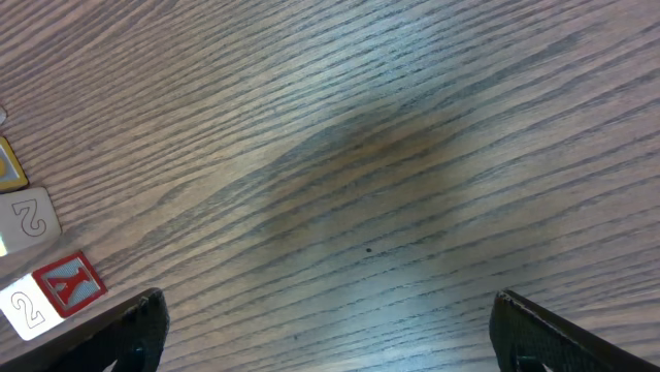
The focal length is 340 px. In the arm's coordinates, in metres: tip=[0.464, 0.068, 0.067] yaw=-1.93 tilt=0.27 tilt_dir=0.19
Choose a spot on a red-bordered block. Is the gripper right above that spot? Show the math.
Red-bordered block: at (67, 279)
Spot straight below the gripper: (348, 226)
Error right in the image ≈ -0.152 m
Error up in the image ≈ -0.035 m
Image right, in the arm's axes = (cos(yaw), sin(yaw)) = (cos(-1.93), sin(-1.93)) = (-0.352, -0.936)
Image up, in the arm's axes = (-sin(yaw), cos(yaw)) = (0.936, -0.352)
Move = error right × image right + error up × image up = -0.152 × (-0.352, -0.936) + (-0.035) × (0.936, -0.352) = (0.021, 0.155) m
Target = tip + move = (0.464, 0.068) + (0.021, 0.155) = (0.485, 0.223) m
Distance to move = √(0.021² + 0.155²) = 0.156 m
Lined up (within 0.02 m)? 0.156 ≥ 0.02, so no
